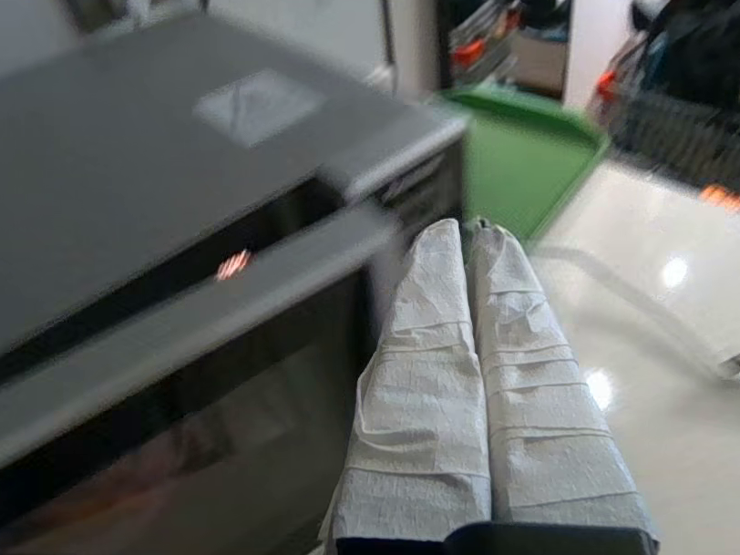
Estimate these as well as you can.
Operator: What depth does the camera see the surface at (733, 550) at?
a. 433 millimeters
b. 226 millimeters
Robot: a
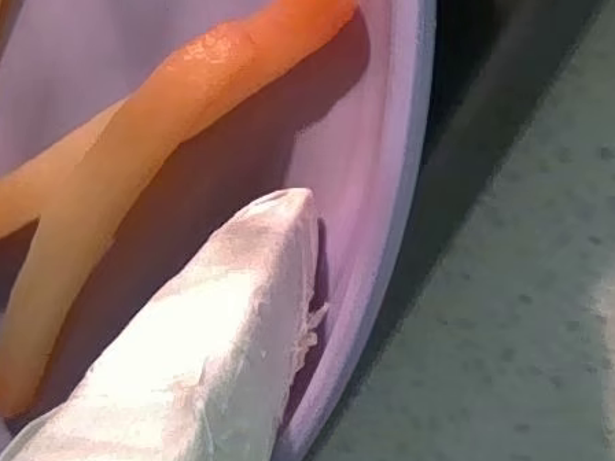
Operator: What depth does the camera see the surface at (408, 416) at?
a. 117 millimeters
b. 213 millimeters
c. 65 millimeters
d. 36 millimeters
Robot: b
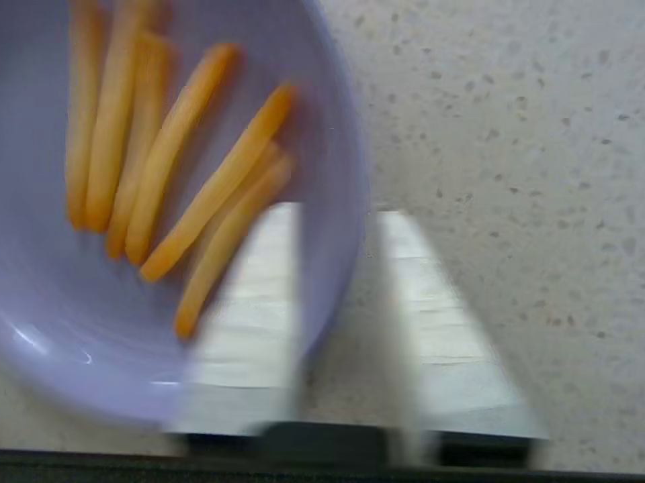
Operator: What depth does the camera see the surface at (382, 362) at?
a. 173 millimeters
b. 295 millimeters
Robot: a
